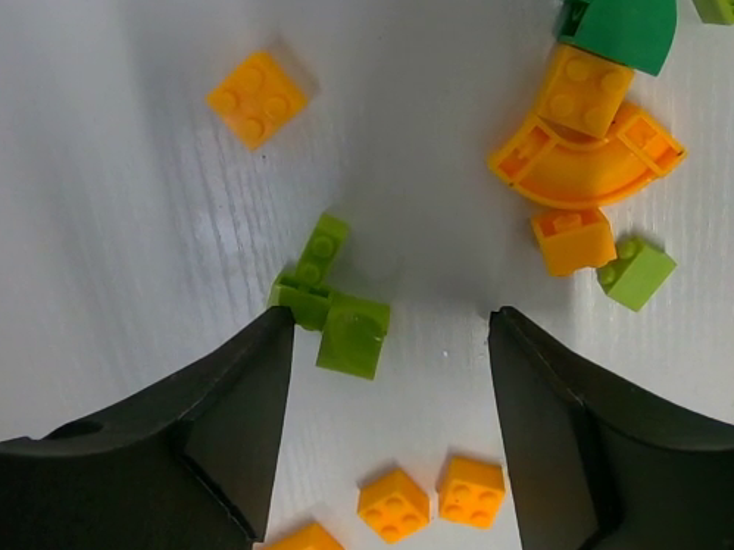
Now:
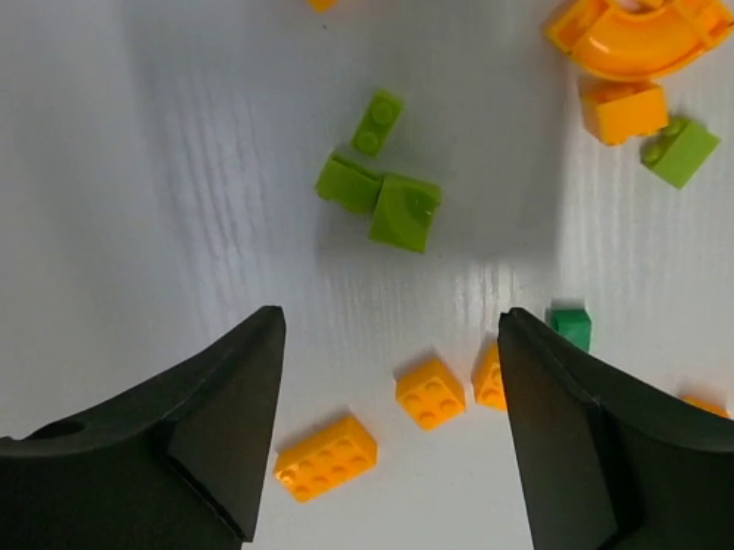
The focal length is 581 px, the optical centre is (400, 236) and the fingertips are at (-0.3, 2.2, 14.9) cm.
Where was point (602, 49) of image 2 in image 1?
[546, 178]
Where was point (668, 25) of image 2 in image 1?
[614, 155]
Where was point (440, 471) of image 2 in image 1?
out of view
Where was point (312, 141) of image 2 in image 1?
[255, 268]
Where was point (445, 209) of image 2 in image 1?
[396, 330]
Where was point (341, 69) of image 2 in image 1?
[283, 198]
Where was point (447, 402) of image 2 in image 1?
[409, 516]
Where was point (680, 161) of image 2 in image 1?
[635, 285]
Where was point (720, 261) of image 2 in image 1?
[686, 374]
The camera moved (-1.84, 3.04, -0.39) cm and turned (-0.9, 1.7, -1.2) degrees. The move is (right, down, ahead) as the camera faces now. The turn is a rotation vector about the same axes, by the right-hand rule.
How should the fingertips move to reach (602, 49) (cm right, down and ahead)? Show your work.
Match in image 1: (546, 178)
Lens distortion: small
Corrected for the turn = (546, 178) rotated by (0.9, -1.7, 1.2) degrees = (529, 172)
Shift in y = 172 - 49 = 123 px
Pixels from centre = 172 - 236 = -64 px
Depth = (focal length · move down - pixels from centre · move ahead) / shift = (581 · 3.04 - (-64) · (-0.39)) / 123 = (1766.24 - 24.96) / 123 = 1741.28 / 123 = 14.2 cm
Right of the camera = (x - centre x) · depth / focal length = (602 - 400) · 14.2 / 581 = 4.9 cm
Down from the camera = (y - centre y) · depth / focal length = (49 - 236) · 14.2 / 581 = -4.6 cm
Offset = (right, down, depth) - fingertips = (4.9, -4.6, 14.2) - (-0.3, 2.2, 14.9) = (5.2, -6.8, -0.7) cm
Between the fingers? no
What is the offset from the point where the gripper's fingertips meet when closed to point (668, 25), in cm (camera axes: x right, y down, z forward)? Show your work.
Match in image 1: (614, 155)
Lens distortion: small
Corrected for the turn = (614, 155) rotated by (0.9, -1.7, 1.2) degrees = (597, 151)
Shift in y = 151 - 25 = 126 px
Pixels from centre = 151 - 236 = -85 px
Depth = (focal length · move down - pixels from centre · move ahead) / shift = (581 · 3.04 - (-85) · (-0.39)) / 126 = (1766.24 - 33.15) / 126 = 1733.09 / 126 = 13.8 cm
Right of the camera = (x - centre x) · depth / focal length = (668 - 400) · 13.8 / 581 = 6.4 cm
Down from the camera = (y - centre y) · depth / focal length = (25 - 236) · 13.8 / 581 = -5.0 cm
Offset = (right, down, depth) - fingertips = (6.4, -5.0, 13.8) - (-0.3, 2.2, 14.9) = (6.7, -7.2, -1.1) cm
Between the fingers? no
